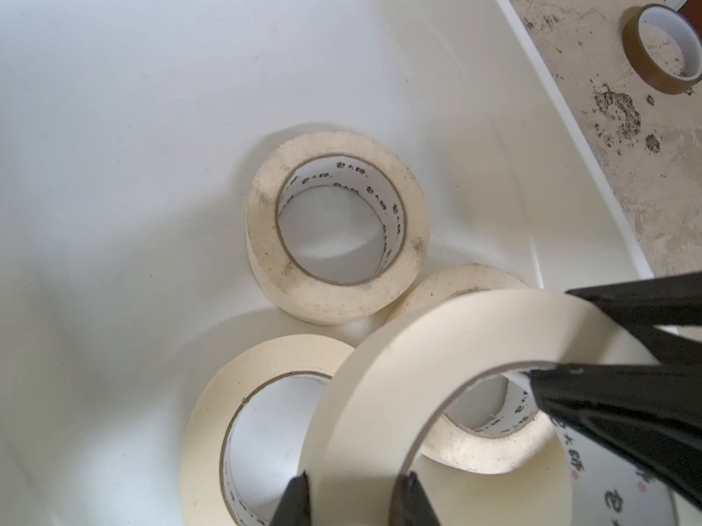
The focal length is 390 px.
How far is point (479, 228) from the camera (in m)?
0.293
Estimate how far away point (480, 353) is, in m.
0.094
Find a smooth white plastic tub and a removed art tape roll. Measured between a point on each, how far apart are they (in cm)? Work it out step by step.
Smooth white plastic tub: at (56, 99), depth ≈ 24.3 cm
Removed art tape roll: at (336, 157), depth ≈ 24.4 cm
Gap in the image plane ≈ 17.9 cm
Depth gap = 24.4 - 24.3 = 0.1 cm
Total distance = √(gap in the image plane² + depth gap²) = √(17.9² + 0.1²) = 17.9 cm
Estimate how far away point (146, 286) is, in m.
0.231
